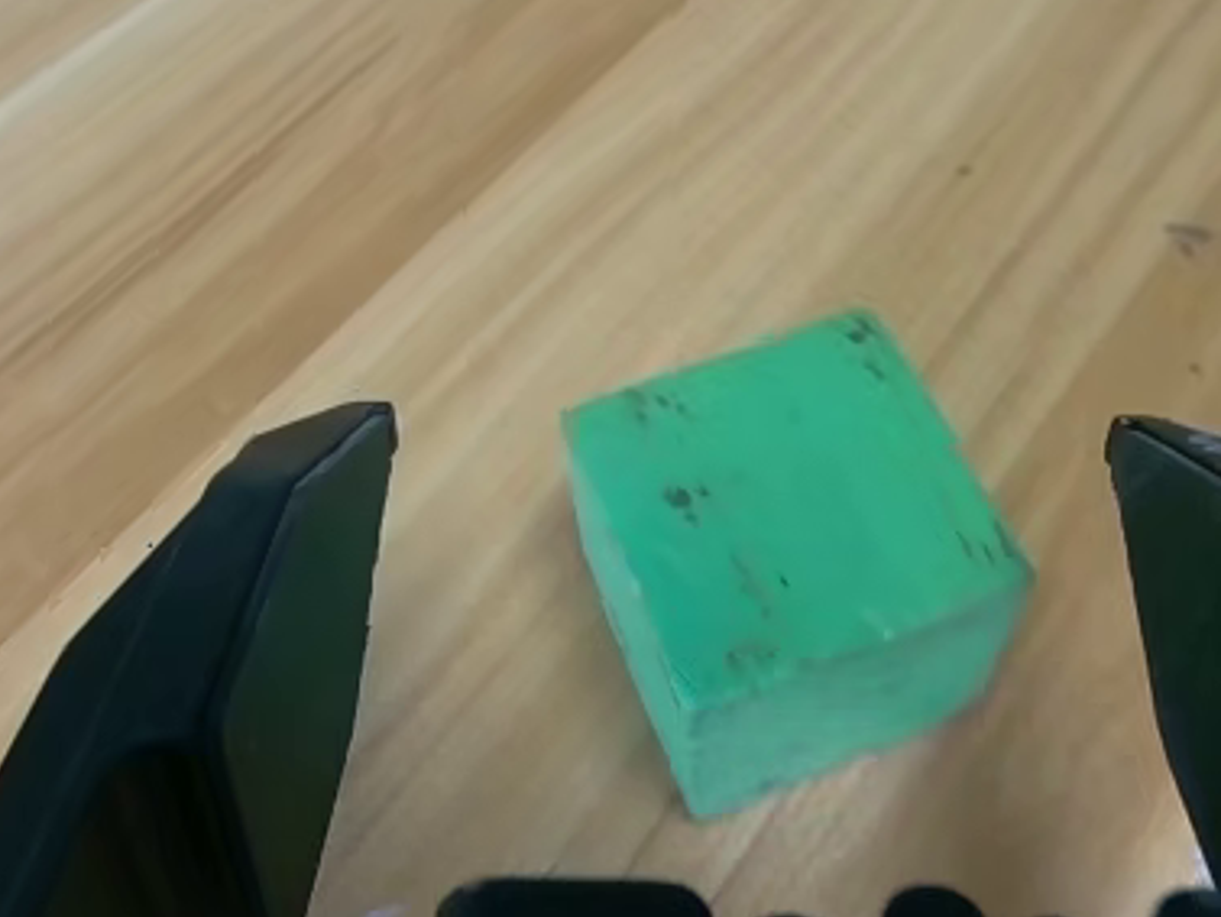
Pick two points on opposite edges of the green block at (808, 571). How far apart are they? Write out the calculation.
Actual size ≈ 5.2 cm
Edge pixels: (720, 356), (880, 745)
Size in pixels = √((880 − 720)² + (745 − 356)²) = 421 px
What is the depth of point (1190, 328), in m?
0.200
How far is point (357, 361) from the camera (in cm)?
19.9
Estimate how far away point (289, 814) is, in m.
0.090
